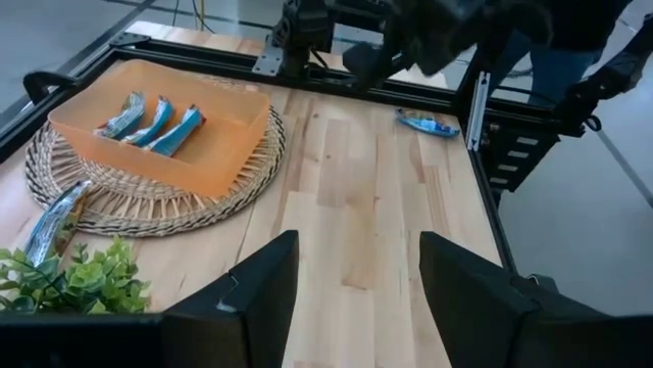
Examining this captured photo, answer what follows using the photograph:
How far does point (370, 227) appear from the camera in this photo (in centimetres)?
48.2

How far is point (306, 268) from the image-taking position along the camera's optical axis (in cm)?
42.3

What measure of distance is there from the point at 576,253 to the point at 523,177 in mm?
1256

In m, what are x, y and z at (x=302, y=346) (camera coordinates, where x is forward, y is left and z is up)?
(0.360, 0.029, -0.173)

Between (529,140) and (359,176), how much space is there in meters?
0.443

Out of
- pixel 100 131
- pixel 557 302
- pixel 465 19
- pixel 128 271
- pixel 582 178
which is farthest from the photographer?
pixel 582 178

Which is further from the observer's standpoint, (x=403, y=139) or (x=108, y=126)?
(x=403, y=139)

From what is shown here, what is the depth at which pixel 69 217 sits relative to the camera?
0.400 m

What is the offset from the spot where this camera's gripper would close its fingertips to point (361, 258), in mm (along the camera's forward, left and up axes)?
(336, -33, -76)

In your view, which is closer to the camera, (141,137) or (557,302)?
(557,302)

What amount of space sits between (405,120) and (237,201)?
37.7 cm

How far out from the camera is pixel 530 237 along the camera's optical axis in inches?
67.30

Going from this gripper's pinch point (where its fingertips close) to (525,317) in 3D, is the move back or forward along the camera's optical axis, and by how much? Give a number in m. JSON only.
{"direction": "back", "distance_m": 0.053}

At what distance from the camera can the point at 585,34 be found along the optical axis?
99.0 cm

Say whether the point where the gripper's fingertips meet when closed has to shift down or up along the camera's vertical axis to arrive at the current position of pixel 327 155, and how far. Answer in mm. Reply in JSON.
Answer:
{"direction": "up", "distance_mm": 73}

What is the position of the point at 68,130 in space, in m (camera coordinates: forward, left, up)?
(0.444, 0.354, 0.077)

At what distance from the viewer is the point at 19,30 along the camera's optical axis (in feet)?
7.521

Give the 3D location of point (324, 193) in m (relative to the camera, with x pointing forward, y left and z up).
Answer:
(0.512, 0.007, -0.010)

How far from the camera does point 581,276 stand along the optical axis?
1.595 meters

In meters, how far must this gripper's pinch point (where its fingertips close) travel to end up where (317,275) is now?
0.324

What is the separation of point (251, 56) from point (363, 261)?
20.85 inches

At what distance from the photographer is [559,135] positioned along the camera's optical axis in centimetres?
71.6

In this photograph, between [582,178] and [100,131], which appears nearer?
[100,131]

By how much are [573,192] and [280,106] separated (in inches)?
82.31

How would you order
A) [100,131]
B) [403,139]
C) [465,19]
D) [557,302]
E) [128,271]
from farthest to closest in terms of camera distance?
[403,139]
[100,131]
[465,19]
[128,271]
[557,302]

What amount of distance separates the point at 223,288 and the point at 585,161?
279.2 cm

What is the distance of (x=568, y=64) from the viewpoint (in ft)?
3.492
